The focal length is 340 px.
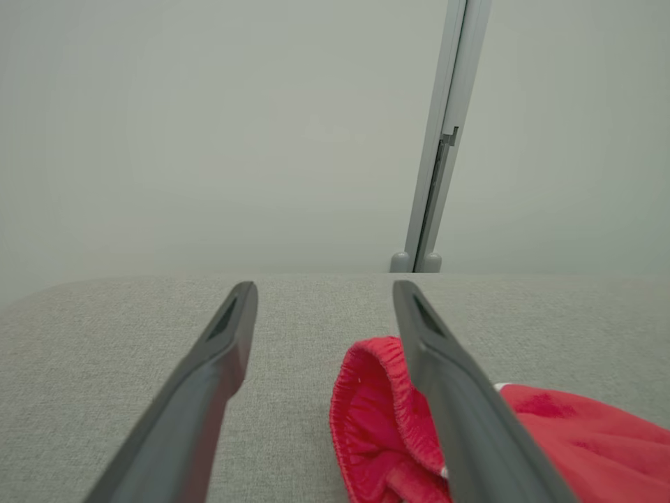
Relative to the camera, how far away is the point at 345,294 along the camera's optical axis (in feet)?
1.231

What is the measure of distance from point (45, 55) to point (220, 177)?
1.075 feet

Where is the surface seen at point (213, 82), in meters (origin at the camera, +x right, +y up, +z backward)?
(-0.205, 0.288, -0.588)

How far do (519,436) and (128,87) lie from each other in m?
0.716

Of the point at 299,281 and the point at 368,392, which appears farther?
the point at 299,281

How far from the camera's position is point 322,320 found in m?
0.325

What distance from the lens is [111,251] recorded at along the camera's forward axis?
71.1cm

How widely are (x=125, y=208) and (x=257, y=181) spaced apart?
26.6 centimetres

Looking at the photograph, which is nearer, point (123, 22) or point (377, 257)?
point (123, 22)

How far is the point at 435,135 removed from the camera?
667 mm

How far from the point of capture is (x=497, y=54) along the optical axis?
1.988ft

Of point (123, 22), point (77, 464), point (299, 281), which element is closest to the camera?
point (77, 464)

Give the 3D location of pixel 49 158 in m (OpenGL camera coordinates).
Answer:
(-0.523, 0.170, -0.614)

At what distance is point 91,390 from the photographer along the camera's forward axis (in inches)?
9.44

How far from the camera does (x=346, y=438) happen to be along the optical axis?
18.6cm

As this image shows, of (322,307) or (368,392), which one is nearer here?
(368,392)

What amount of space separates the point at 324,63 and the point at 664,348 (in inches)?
23.49

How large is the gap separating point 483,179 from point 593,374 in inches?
20.22

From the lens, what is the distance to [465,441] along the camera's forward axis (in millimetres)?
61

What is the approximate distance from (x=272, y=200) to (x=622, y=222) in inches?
31.31

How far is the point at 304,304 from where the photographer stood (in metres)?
0.352

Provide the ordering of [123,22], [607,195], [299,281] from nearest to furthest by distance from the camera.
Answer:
[299,281] → [123,22] → [607,195]

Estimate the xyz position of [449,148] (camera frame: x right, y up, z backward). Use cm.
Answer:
(22.4, 20.2, -67.9)
